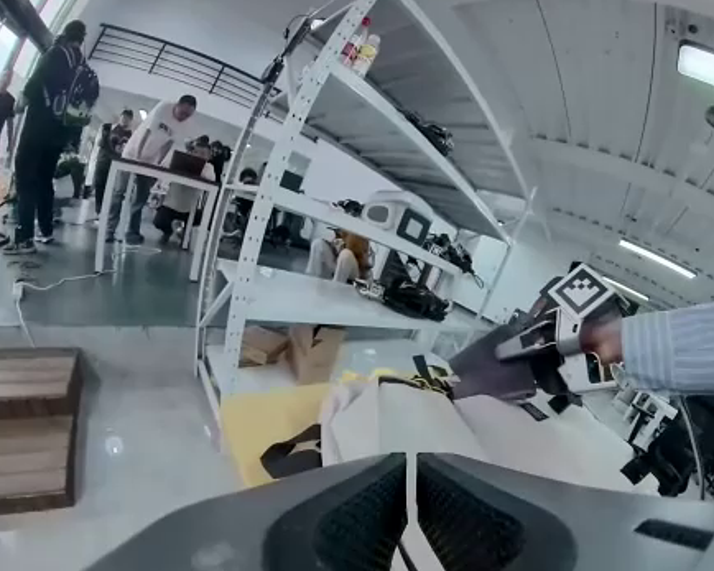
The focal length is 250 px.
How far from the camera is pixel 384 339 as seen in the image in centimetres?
230.5

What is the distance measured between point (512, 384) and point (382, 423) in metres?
0.21

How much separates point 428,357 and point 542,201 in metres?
3.67

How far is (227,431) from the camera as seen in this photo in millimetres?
255

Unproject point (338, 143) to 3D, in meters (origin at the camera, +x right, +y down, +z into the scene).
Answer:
(-0.124, -0.794, 1.369)

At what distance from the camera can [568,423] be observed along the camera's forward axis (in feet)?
0.82

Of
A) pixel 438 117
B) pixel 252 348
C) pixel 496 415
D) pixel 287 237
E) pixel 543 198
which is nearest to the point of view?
pixel 496 415

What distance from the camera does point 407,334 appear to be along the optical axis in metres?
2.62

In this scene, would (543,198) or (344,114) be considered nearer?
(344,114)

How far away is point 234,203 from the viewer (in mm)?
3582

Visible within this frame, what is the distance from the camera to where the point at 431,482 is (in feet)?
0.24

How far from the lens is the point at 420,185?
158.8cm

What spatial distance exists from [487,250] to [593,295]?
566.9 centimetres

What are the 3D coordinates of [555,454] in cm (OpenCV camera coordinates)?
(23.7, 20.1, 19.6)

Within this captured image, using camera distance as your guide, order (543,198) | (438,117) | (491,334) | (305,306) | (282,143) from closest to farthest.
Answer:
(491,334), (282,143), (305,306), (438,117), (543,198)

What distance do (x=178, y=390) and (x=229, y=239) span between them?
119.26 inches

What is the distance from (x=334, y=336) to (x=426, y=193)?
1.21m

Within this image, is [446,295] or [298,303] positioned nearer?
[298,303]

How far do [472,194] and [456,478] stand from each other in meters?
1.53

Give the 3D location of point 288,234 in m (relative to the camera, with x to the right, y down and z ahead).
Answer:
(-1.291, -0.974, 4.819)

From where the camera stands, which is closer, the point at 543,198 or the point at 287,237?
the point at 543,198

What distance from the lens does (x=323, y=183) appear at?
5509 mm

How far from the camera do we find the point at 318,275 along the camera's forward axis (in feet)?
8.98
